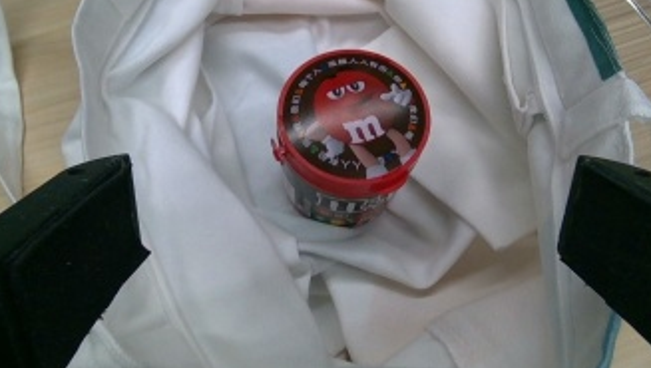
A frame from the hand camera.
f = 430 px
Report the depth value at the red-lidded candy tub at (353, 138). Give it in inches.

Roughly 6.8 inches

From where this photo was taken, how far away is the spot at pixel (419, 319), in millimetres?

Roughly 209 millimetres

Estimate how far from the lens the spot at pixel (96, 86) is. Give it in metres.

Roughly 0.194 metres

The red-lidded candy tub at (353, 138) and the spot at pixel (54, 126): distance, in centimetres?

Roughly 20.1 centimetres

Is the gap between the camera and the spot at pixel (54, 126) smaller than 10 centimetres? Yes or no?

No

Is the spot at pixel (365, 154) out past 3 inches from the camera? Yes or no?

Yes

